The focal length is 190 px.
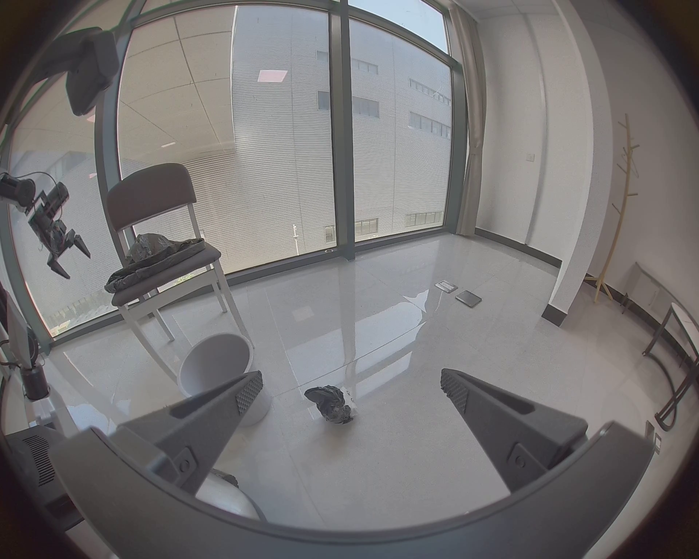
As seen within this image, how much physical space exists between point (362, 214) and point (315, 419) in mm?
1463

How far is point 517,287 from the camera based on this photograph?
3.516ft

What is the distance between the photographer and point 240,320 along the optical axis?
2.171 feet

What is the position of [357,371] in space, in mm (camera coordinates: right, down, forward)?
(32, 336, 652)

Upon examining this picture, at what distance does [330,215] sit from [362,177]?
41.9 centimetres

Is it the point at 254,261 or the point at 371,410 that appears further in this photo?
the point at 254,261

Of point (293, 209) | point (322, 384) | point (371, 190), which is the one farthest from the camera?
point (371, 190)

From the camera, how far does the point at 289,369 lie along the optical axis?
65.6 centimetres

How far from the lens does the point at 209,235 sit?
1.032 metres

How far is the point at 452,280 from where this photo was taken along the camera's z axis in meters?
1.186

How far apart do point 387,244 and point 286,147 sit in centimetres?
116.4

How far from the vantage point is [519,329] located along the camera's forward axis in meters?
0.746

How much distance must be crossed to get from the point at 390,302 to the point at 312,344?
1.532 ft

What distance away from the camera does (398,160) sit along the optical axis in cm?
150.2

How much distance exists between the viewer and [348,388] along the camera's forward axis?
59.1 cm

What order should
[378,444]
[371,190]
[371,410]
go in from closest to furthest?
[378,444]
[371,410]
[371,190]

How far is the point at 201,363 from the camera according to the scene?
452 millimetres

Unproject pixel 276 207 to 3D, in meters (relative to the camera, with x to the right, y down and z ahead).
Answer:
(-0.500, -0.494, 1.196)

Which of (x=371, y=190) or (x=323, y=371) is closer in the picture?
(x=323, y=371)

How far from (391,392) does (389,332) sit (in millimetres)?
284

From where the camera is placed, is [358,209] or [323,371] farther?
[358,209]

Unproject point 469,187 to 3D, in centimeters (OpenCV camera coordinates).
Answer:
(137.1, -104.0, 178.2)

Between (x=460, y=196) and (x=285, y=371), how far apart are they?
2396 millimetres
